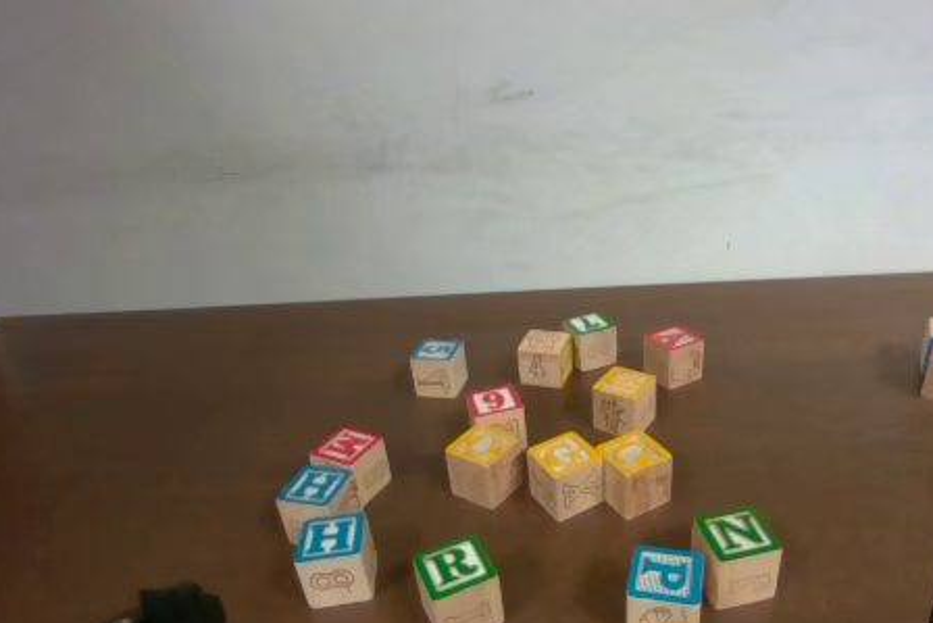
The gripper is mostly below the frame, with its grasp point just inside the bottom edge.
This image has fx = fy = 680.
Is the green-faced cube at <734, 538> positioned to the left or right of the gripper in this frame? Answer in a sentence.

Compared with the jaws, the green-faced cube at <734, 538> is off to the right.

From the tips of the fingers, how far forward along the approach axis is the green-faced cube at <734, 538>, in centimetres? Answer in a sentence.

Looking down the gripper's axis, the fingertips are behind the green-faced cube at <734, 538> by 16.7 centimeters.

